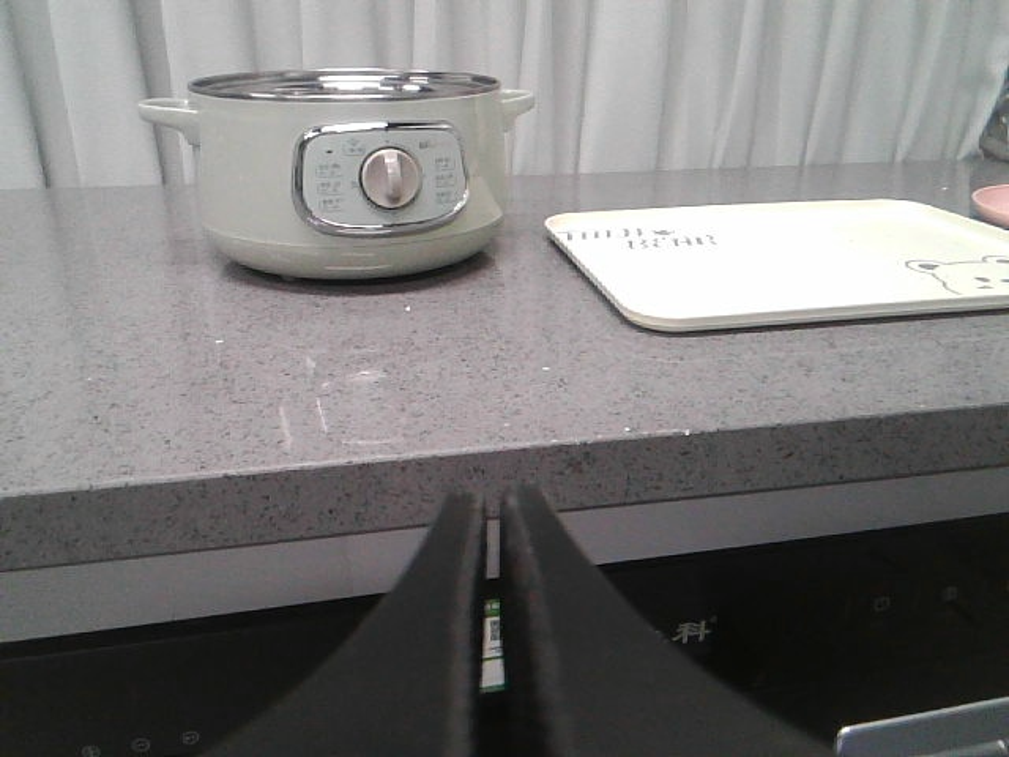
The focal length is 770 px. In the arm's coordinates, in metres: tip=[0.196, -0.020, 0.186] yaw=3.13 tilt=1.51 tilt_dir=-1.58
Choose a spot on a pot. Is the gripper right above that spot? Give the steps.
Pot: at (338, 172)
Going straight down, the gripper lands: below the image
Offset right in the image ≈ -0.091 m
Offset up in the image ≈ 0.417 m
Image right, in the arm's axes = (cos(yaw), sin(yaw)) = (cos(3.13), sin(3.13)) = (-1.000, 0.012)
Image up, in the arm's axes = (-sin(yaw), cos(yaw)) = (-0.012, -1.000)
Move = offset right × image right + offset up × image up = -0.091 × (-1.000, 0.012) + 0.417 × (-0.012, -1.000) = (0.086, -0.418) m
Goal = tip + move = (0.196, -0.020) + (0.086, -0.418) = (0.282, -0.438) m
Distance to move = √(0.086² + (-0.418)²) = 0.427 m
Lined up (within 0.02 m)? 0.427 ≥ 0.02, so no
